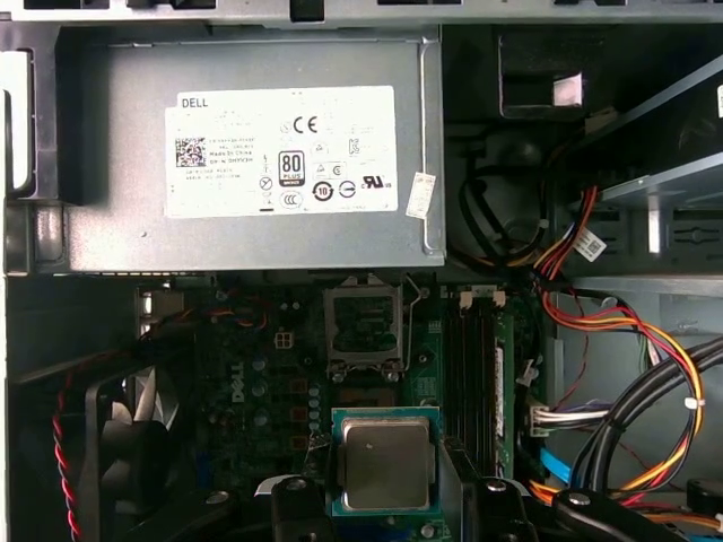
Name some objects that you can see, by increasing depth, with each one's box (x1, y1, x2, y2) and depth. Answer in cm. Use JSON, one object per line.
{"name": "silver power supply unit", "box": [66, 29, 445, 272], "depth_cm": 15.1}
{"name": "black cooling fan", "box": [99, 368, 178, 515], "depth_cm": 18.2}
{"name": "multicolored wire bundle", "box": [533, 187, 720, 528], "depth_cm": 22.2}
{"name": "black cable bundle", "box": [570, 338, 723, 491], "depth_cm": 23.6}
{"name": "multicolored wire bundle", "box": [531, 400, 610, 431], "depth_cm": 24.7}
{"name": "metal CPU socket bracket", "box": [324, 274, 404, 383], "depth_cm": 28.8}
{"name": "black RAM module", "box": [444, 298, 497, 475], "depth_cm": 28.9}
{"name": "green computer motherboard", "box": [197, 278, 516, 541], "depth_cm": 29.2}
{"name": "black cable bundle", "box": [458, 125, 548, 268], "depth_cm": 30.1}

